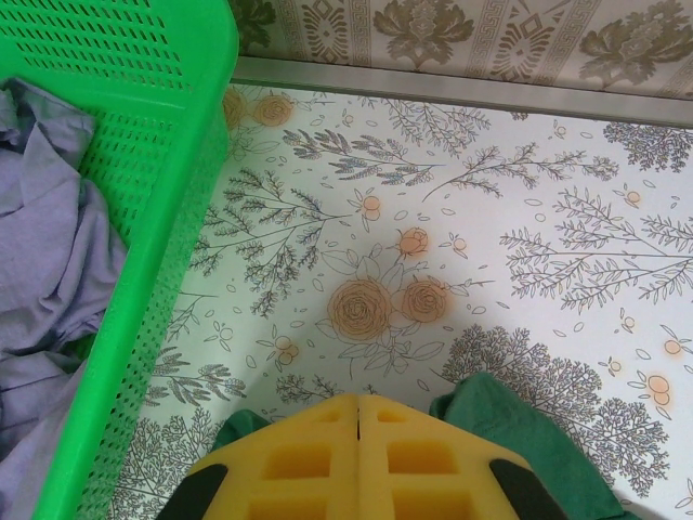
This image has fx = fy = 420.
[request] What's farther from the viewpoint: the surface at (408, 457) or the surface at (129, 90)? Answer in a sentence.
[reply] The surface at (129, 90) is further away.
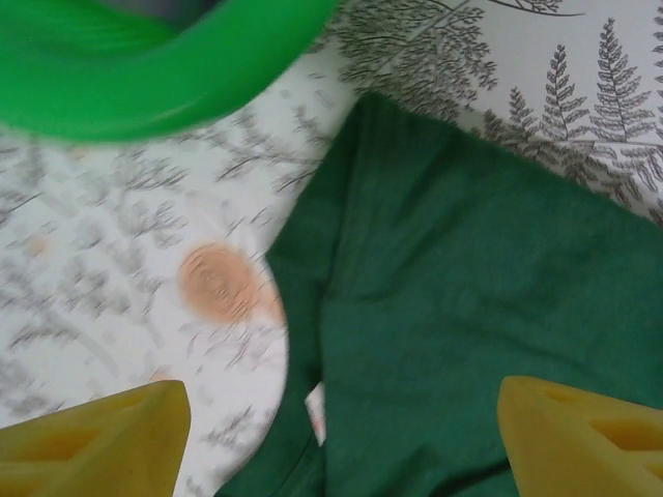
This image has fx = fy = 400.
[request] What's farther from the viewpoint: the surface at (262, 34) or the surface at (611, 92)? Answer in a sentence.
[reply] The surface at (611, 92) is further away.
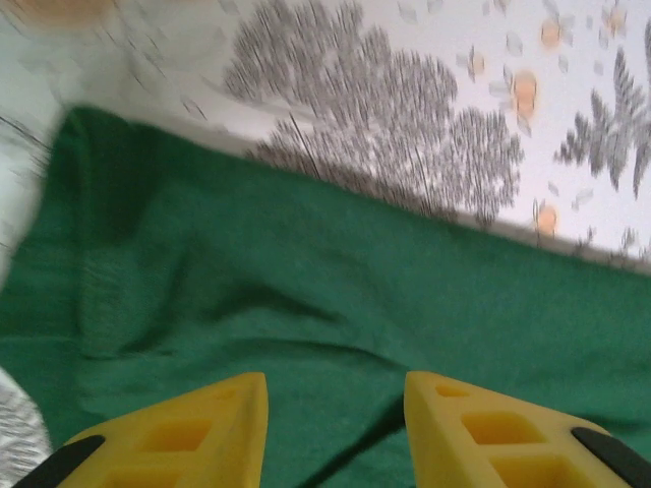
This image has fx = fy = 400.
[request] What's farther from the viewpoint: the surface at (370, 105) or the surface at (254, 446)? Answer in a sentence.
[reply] The surface at (370, 105) is further away.
